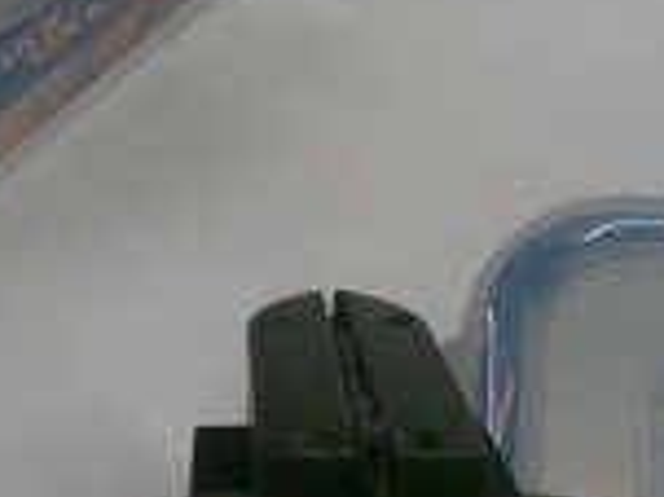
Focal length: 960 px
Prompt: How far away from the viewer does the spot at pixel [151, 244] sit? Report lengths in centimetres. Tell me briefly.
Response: The spot at pixel [151, 244] sits 17.1 cm from the camera.

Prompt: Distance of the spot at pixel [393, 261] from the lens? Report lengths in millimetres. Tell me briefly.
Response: From where the picture was taken, the spot at pixel [393, 261] is about 171 mm away.

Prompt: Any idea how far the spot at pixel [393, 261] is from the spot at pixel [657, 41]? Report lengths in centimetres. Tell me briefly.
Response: Going straight from the spot at pixel [393, 261] to the spot at pixel [657, 41] covers 7.2 cm.

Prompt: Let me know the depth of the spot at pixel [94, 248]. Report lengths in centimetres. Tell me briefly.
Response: The estimated depth of the spot at pixel [94, 248] from the camera is 17.1 cm.

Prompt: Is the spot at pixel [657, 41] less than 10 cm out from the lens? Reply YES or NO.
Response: NO

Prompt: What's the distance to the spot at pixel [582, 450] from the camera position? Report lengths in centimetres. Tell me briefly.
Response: Seen from the camera, the spot at pixel [582, 450] lies at a depth of 15.0 cm.

